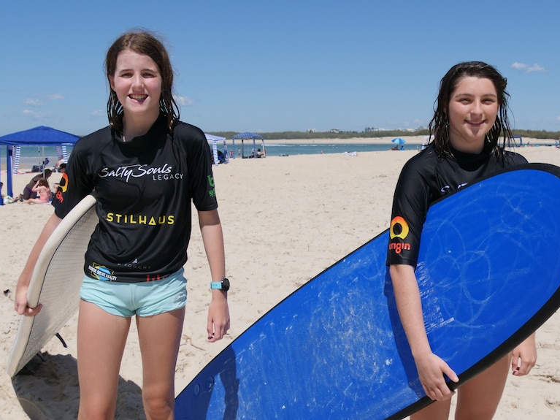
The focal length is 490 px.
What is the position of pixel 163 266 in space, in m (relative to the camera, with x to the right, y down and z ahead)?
(-0.42, 0.20, 1.78)

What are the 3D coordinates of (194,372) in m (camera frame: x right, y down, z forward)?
(-0.54, 1.04, 3.15)

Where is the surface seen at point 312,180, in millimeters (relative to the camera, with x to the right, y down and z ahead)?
(894, -811, 13686)

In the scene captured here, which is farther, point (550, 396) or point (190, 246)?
point (190, 246)

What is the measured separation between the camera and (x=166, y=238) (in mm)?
1779

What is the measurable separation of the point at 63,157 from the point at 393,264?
19.2 meters

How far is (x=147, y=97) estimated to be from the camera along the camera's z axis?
1744mm

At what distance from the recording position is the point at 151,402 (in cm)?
184

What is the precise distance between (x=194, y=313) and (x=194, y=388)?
1.64 metres

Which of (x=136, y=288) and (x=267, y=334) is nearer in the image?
(x=136, y=288)

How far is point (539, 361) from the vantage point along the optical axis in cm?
308

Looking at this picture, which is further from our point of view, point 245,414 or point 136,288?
point 245,414

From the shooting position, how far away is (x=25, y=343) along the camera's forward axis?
97.5 inches

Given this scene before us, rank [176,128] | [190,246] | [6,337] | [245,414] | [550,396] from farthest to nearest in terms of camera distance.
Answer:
1. [190,246]
2. [6,337]
3. [550,396]
4. [245,414]
5. [176,128]

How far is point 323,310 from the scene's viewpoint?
206 centimetres

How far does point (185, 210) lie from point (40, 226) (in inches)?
251

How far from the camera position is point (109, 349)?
1752mm

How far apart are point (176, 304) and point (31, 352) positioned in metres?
1.40

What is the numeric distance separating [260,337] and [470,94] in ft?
4.52

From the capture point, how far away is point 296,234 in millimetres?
6471

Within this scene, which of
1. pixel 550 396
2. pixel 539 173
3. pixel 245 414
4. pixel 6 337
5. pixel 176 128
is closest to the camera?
pixel 539 173

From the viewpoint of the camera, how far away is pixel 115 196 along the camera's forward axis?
175 centimetres

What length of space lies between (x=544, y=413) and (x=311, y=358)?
1455 mm
